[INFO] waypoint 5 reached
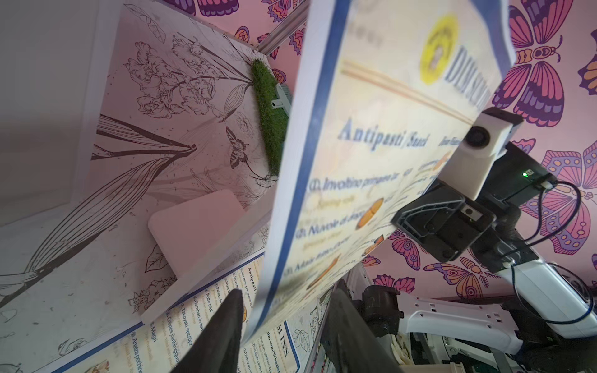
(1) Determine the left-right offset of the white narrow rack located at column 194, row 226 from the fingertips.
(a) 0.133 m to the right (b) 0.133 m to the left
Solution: (b)
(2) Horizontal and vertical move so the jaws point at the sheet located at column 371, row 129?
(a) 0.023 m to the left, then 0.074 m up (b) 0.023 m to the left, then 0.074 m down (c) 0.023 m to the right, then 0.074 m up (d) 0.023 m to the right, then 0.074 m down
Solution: (c)
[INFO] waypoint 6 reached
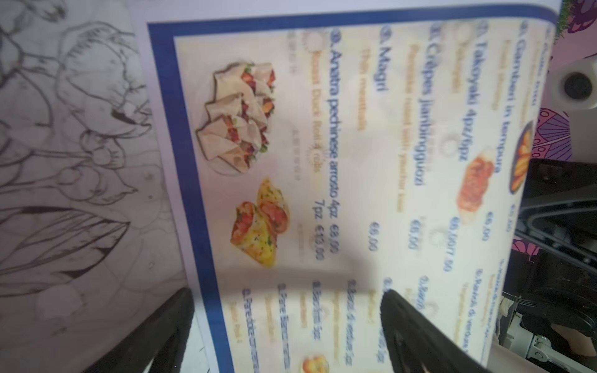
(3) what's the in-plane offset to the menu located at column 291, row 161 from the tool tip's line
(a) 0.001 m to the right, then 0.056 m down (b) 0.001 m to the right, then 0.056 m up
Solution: (b)
